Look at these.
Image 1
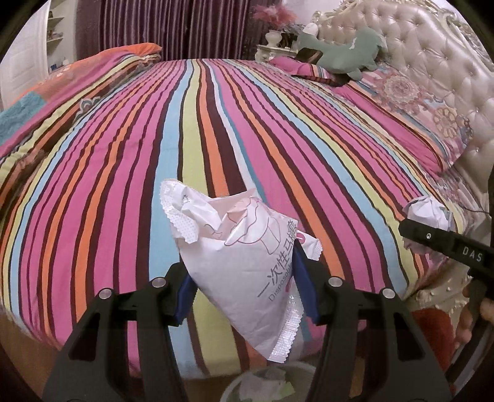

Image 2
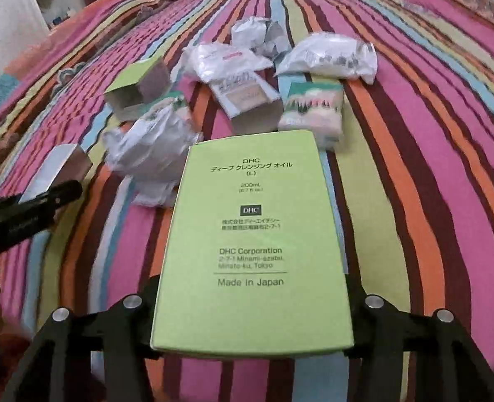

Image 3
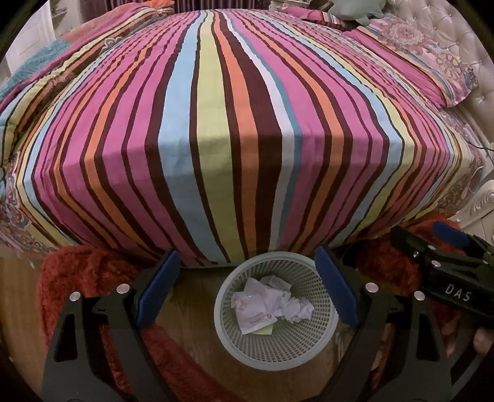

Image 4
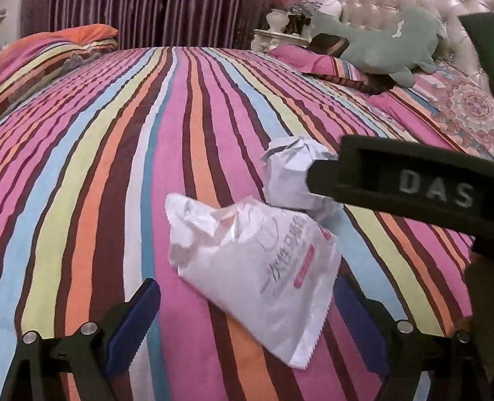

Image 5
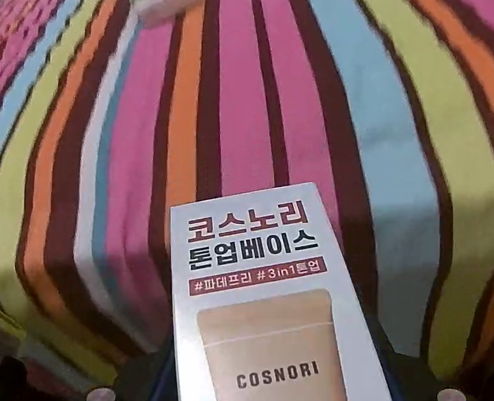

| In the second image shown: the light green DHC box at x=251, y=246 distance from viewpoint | 8.3 cm |
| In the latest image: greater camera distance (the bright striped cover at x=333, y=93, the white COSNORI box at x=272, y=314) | the bright striped cover |
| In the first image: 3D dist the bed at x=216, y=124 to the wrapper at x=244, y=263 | 30.6 cm |
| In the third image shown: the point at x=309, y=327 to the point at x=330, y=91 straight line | 46.1 cm |
